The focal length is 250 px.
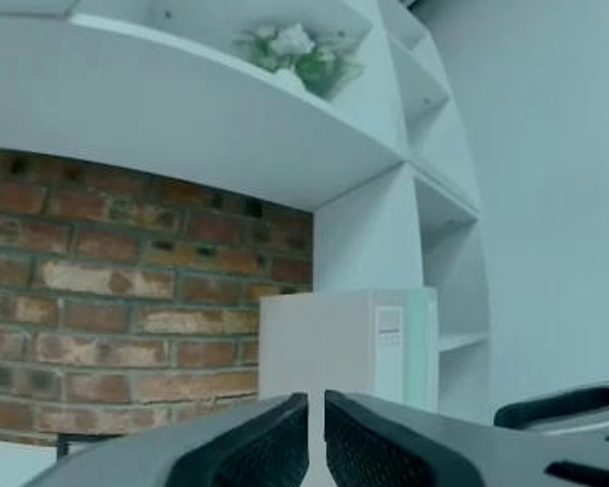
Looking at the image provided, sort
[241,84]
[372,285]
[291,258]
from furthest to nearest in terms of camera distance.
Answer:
[291,258]
[372,285]
[241,84]

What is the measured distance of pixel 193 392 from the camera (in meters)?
0.380

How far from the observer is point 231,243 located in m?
0.484

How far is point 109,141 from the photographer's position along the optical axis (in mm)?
279

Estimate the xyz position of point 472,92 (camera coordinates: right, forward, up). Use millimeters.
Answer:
(653, 826, 608)

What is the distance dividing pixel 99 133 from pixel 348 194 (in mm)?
378

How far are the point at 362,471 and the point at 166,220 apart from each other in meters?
0.462

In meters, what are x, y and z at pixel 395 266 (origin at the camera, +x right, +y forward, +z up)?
(0.122, 0.327, -0.030)

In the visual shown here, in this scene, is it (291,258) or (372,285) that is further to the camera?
(291,258)

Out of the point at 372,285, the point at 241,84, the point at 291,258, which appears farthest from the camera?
the point at 291,258

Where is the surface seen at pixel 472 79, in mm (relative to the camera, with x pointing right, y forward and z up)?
(665, 827, 674)

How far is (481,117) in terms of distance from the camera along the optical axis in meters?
0.792

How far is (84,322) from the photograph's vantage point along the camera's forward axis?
12.44 inches

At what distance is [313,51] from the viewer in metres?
0.417

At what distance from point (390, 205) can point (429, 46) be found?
2.269 feet

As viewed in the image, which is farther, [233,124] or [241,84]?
[233,124]

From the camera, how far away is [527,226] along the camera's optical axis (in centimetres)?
63.0

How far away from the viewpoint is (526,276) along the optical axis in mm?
613

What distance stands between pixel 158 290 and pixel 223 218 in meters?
0.181

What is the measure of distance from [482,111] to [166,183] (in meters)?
1.055

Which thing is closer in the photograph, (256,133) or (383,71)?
(256,133)

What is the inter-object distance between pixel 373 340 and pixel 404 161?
248 millimetres

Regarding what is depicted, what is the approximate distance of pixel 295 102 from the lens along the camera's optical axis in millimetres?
245
